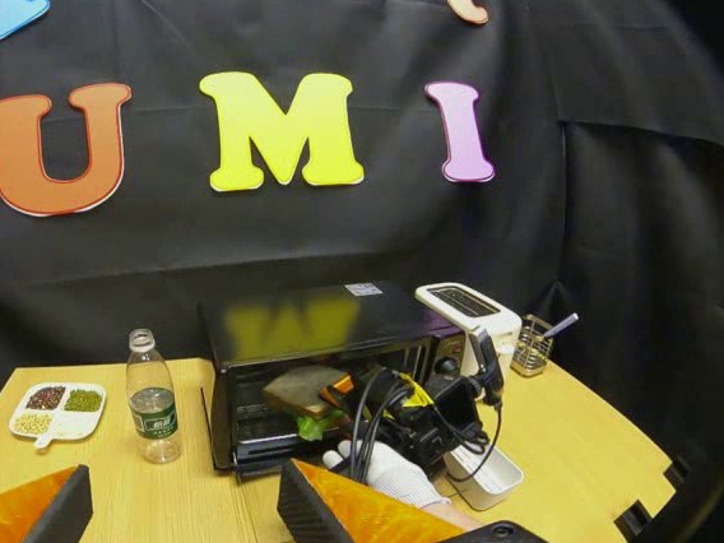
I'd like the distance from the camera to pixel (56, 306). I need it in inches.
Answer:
Approximately 23 inches
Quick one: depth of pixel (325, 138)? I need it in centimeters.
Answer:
Approximately 81 centimeters
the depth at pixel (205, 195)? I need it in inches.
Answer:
Approximately 28 inches
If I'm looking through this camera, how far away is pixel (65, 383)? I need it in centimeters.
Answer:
Approximately 50 centimeters
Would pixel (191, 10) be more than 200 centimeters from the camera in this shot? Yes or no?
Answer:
No
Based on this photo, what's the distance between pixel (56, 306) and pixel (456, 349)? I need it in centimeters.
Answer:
Approximately 69 centimeters
